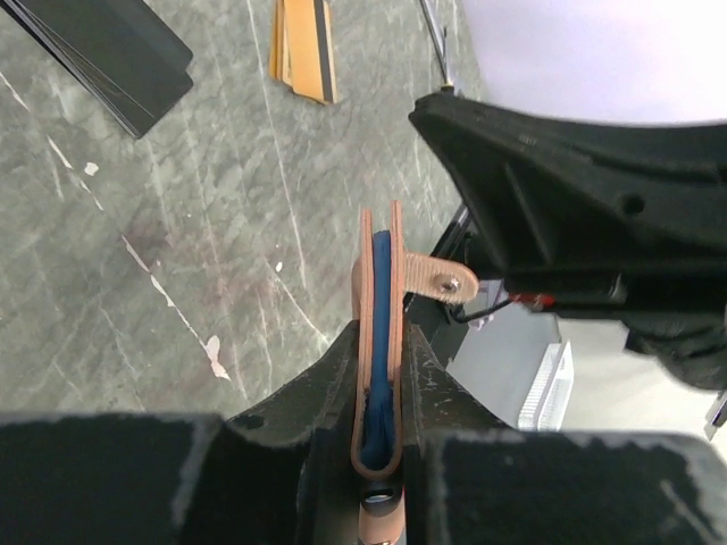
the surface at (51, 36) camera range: 25.1 cm
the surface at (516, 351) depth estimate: 81.9 cm
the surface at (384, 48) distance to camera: 50.5 cm
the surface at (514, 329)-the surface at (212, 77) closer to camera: The surface at (212, 77)
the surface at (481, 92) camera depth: 72.7 cm
